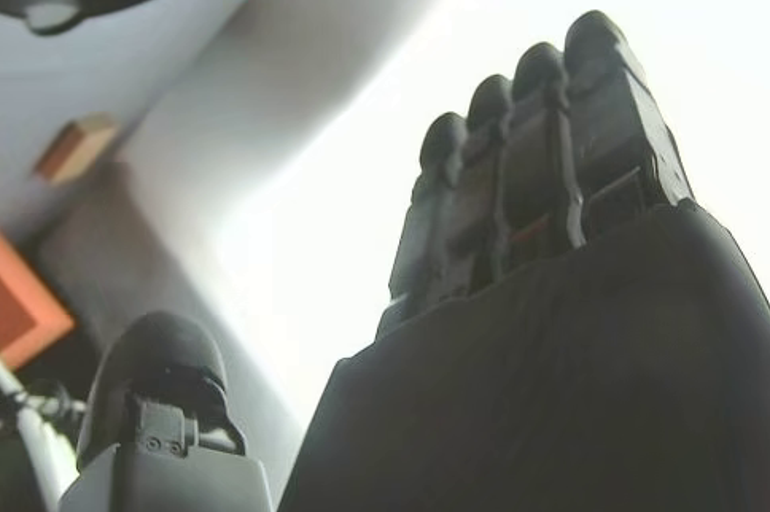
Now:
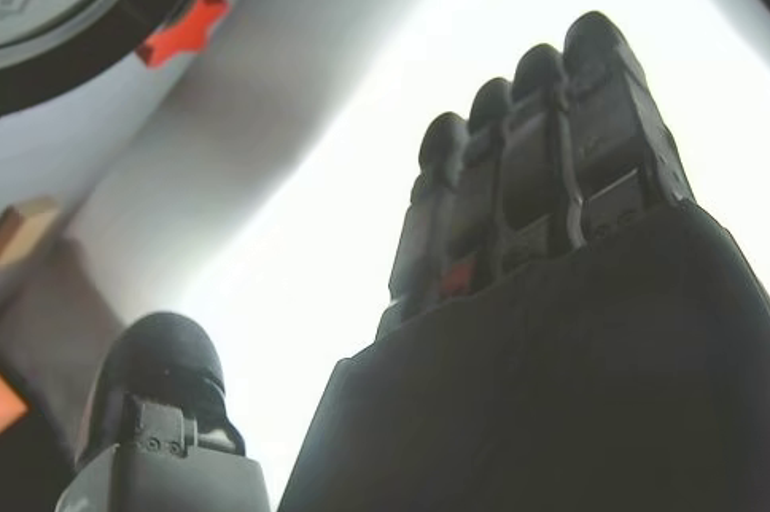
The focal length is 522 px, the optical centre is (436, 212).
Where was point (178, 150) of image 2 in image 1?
[235, 78]
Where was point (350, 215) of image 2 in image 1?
[402, 154]
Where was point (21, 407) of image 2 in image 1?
[69, 322]
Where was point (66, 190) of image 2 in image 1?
[123, 110]
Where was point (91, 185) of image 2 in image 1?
[146, 108]
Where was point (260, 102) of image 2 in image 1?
[320, 33]
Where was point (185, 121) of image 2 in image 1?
[243, 49]
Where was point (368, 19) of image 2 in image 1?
out of view
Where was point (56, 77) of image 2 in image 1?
out of view
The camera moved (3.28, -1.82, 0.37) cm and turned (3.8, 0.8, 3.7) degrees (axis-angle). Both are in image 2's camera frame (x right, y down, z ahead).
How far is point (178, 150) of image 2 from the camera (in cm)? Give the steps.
Match in image 1: (235, 78)
Lens distortion: small
Without the rotation = (235, 78) rotated by (-3.8, -0.8, -3.7) degrees = (222, 127)
Parallax in x = 222 - 178 = 44 px
Pixels from centre = 222 - 436 = -214 px
Depth = (focal length * move right - pixels from centre * move ahead) / parallax = (522 * 3.28 - (-214) * 0.37) / 44 = (1712.16 - (-79.18)) / 44 = 1791.34 / 44 = 40.7 cm
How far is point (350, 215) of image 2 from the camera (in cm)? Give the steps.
Match in image 1: (402, 154)
Lens distortion: small
Without the rotation = (402, 154) rotated by (-3.8, -0.8, -3.7) degrees = (392, 191)
Parallax in x = 392 - 350 = 42 px
Pixels from centre = 392 - 436 = -44 px
Depth = (focal length * move right - pixels from centre * move ahead) / parallax = (522 * 3.28 - (-44) * 0.37) / 42 = (1712.16 - (-16.28)) / 42 = 1728.44 / 42 = 41.2 cm
